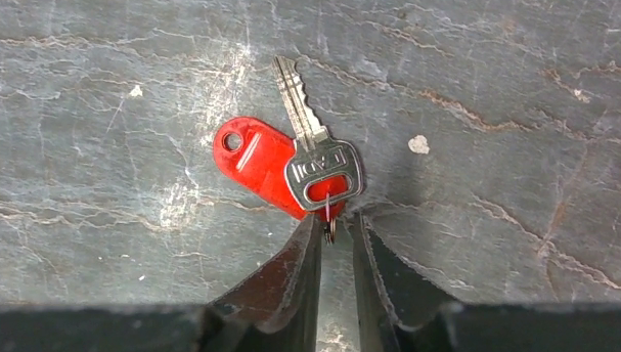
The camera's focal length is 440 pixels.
| the surface at (88, 101) camera distance (m) | 0.158 |
| distance the surface at (88, 101) to the surface at (54, 254) (m) | 0.058 |
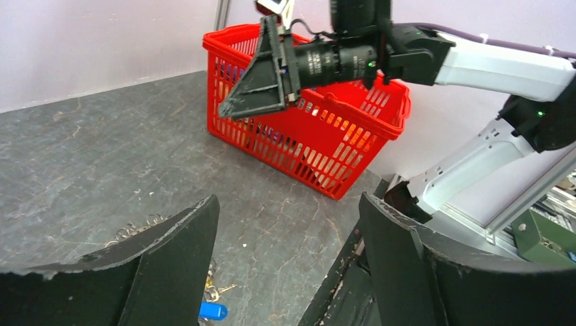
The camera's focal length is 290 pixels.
| the surface at (550, 261) camera distance (m) | 0.728 |
| distance the surface at (523, 14) to the surface at (470, 149) (m) | 0.366 |
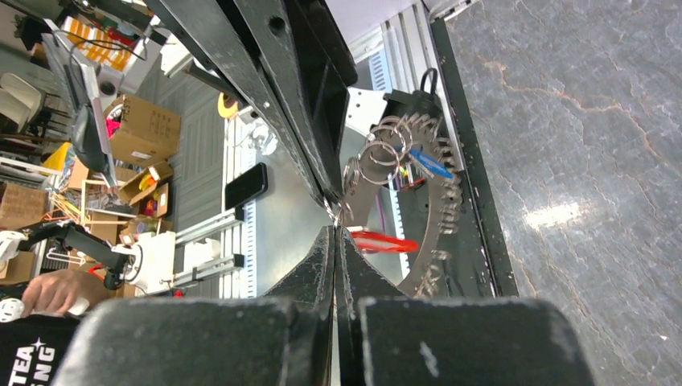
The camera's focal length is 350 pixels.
| the surface at (247, 277) camera distance (m) | 0.752 |
| distance the surface at (338, 247) to the surface at (509, 287) (m) | 0.424 |
